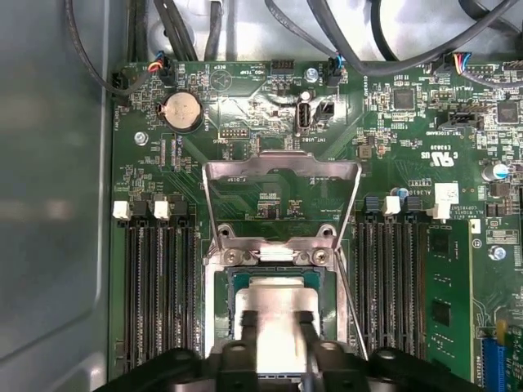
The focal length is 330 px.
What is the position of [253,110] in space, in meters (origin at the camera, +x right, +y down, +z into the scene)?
(-0.003, -0.049, 0.180)

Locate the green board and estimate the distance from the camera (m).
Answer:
(392, 147), 0.179 m

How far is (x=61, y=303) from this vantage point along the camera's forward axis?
0.14 m

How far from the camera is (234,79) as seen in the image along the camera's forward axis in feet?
0.59

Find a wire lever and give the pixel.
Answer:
[353,312]

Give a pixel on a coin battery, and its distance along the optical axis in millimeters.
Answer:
[181, 110], 174 millimeters

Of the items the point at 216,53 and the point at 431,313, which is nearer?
the point at 431,313

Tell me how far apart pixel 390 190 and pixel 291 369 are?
0.10 metres

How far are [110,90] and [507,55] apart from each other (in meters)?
0.23

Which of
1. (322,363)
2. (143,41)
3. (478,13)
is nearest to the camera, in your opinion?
(322,363)

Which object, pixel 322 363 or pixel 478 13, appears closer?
pixel 322 363

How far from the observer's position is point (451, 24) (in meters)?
0.20

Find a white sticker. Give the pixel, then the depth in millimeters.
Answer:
(447, 194), 177 millimeters

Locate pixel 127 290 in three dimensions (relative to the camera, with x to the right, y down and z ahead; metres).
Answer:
(-0.071, 0.049, 0.172)

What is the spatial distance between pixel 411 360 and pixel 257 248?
0.09 m

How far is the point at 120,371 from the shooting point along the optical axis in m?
0.17

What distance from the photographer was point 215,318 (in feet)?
0.56

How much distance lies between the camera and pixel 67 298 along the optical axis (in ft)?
0.47

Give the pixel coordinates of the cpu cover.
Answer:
[282,166]

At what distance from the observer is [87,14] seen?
0.16 m

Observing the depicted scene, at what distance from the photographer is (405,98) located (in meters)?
0.18

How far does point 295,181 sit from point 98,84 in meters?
0.12
